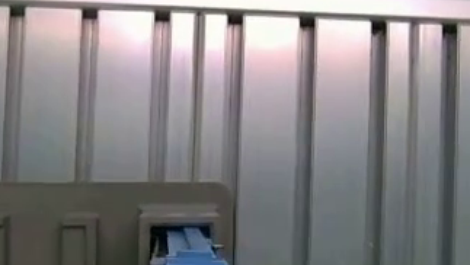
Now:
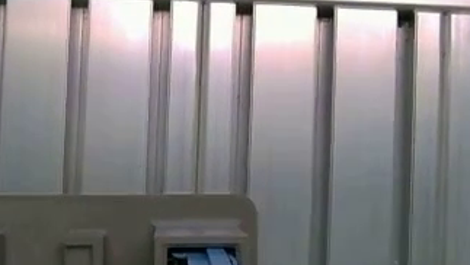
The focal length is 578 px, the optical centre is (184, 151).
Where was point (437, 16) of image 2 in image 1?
[406, 26]
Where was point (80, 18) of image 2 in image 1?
[90, 28]
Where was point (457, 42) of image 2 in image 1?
[424, 50]
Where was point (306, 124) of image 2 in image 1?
[290, 123]
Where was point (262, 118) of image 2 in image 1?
[251, 118]
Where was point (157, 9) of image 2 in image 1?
[158, 20]
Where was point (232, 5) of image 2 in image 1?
[224, 16]
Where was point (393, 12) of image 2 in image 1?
[367, 22]
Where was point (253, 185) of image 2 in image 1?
[243, 177]
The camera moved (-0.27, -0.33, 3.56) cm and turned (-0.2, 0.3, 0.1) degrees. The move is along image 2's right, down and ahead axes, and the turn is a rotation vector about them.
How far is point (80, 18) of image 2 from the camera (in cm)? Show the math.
Same point in image 1: (90, 28)
Lens distortion: small
Without the rotation = (90, 28) rotated by (0.2, -0.3, -0.1) degrees = (87, 26)
Parallax in y = 26 - 18 = 8 px, too small to triangulate
Depth ~ 28.1 cm
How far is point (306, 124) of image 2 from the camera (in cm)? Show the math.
Same point in image 1: (290, 123)
Lens distortion: small
Without the rotation = (290, 123) rotated by (0.2, -0.3, -0.1) degrees = (287, 121)
Parallax in x = 287 - 306 = -19 px
Pixels from centre = 287 - 184 = 103 px
Depth = (focal length * move right - pixels from centre * move ahead) / parallax = (578 * (-0.27) - 103 * 3.56) / (-19) = (-156.06 - 366.68) / (-19) = -522.74 / (-19) = 27.5 cm
